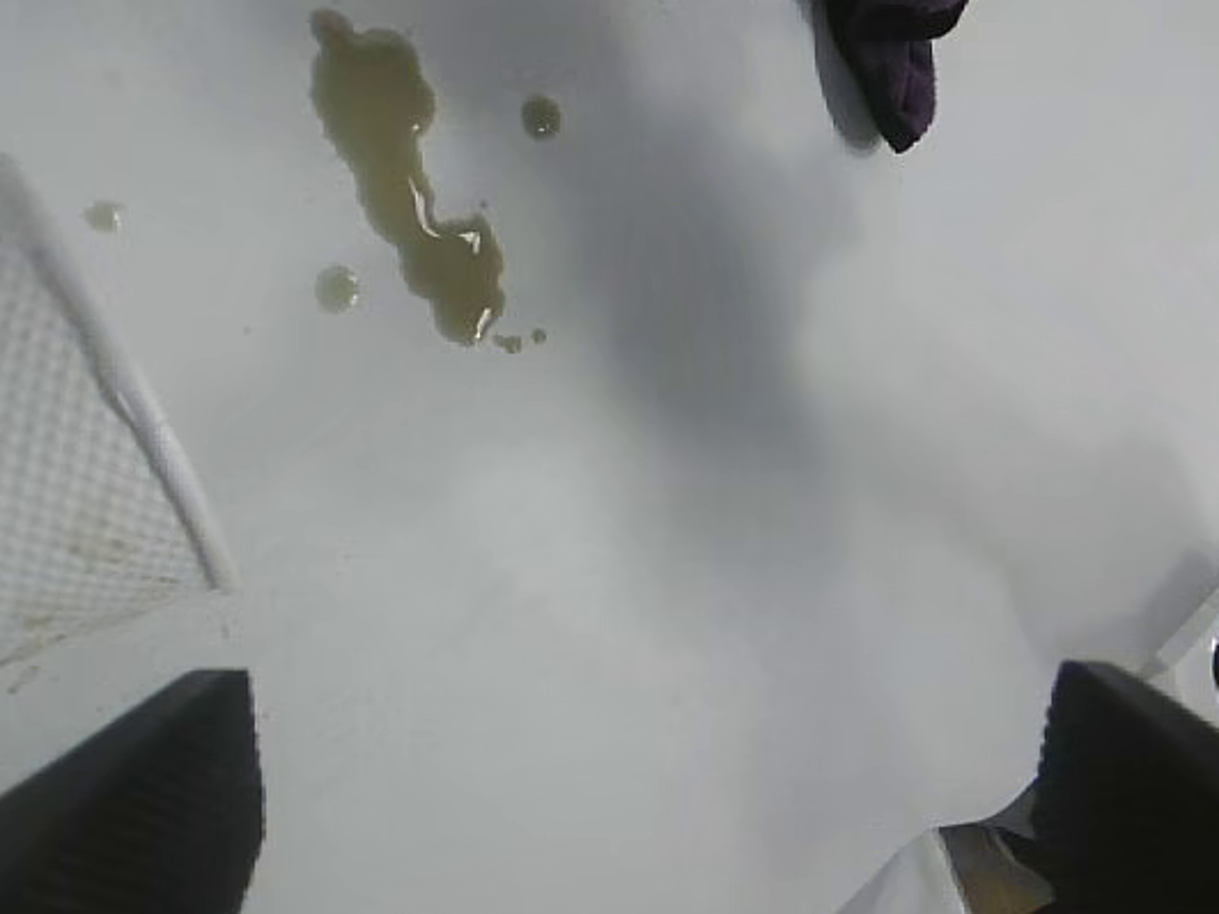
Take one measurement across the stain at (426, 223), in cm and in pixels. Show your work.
True size: about 8.3 cm
Edge pixels: (336, 12), (477, 341)
Apparent size = sqrt((477 - 336)^2 + (341 - 12)^2) = 358 px
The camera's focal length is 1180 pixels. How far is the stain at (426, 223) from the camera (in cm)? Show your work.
Depth = focal length * true size / apparent size = 1180 * 8.3 / 358 = 27.4 cm
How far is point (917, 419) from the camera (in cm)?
40.7
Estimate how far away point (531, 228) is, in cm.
30.9
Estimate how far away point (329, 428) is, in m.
0.285
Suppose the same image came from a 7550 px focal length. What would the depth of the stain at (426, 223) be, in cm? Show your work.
Depth = focal length * true size / apparent size = 7550 * 8.3 / 358 = 175.0 cm
